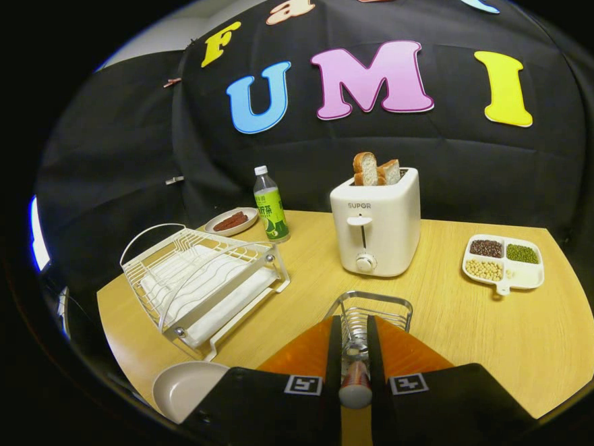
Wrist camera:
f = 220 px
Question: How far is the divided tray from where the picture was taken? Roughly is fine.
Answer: 9 in

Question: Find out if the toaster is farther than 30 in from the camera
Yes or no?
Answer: no

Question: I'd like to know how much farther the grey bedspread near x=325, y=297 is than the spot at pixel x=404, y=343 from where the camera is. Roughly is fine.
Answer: not in this picture

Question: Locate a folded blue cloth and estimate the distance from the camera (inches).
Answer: no folded blue cloth in this image

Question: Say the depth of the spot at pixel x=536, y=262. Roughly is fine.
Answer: 8 in

